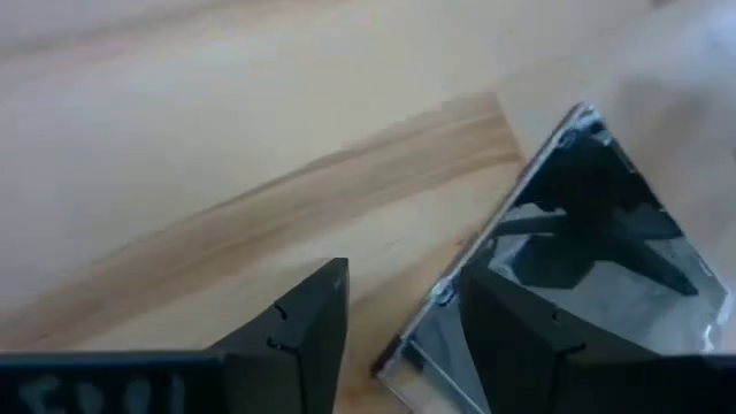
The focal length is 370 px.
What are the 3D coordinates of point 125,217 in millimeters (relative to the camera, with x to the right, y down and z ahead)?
(-72, 2, 108)

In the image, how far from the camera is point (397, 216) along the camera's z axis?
0.145m

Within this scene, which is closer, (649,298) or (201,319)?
(201,319)

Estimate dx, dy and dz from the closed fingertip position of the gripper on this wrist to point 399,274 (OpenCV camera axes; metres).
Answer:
(0.001, 0.005, 0.033)

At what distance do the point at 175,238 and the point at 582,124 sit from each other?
0.173 metres

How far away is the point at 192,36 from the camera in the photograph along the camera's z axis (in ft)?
0.398

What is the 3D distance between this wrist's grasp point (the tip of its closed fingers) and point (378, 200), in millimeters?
41

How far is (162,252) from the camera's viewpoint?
0.366 ft

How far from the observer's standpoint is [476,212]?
6.04 inches

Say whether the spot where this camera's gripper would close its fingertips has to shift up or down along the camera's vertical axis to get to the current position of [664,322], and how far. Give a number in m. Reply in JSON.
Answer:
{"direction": "down", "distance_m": 0.033}

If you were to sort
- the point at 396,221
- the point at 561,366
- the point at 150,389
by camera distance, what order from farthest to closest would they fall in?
the point at 396,221 → the point at 561,366 → the point at 150,389

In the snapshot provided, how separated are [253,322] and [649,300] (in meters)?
0.182

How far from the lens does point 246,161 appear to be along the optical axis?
0.126 m

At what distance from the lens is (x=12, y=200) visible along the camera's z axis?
0.097 metres

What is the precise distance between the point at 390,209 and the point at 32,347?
112 mm

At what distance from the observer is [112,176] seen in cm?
10.7

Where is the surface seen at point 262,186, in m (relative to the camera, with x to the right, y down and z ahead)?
(-0.037, -0.008, 0.128)

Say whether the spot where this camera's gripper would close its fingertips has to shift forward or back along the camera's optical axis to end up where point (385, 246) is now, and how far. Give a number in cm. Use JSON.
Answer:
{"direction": "forward", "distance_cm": 3.2}

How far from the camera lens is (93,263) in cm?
10.3

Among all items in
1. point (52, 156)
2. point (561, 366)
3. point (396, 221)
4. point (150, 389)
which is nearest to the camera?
point (150, 389)

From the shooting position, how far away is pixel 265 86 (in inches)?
5.16

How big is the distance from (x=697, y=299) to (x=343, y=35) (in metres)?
0.205

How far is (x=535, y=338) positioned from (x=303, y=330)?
4.0 cm

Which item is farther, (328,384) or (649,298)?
(649,298)

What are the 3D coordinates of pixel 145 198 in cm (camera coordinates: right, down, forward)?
(-6.8, -0.4, 11.1)

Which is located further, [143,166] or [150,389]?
[143,166]

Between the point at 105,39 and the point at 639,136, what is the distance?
8.82 inches
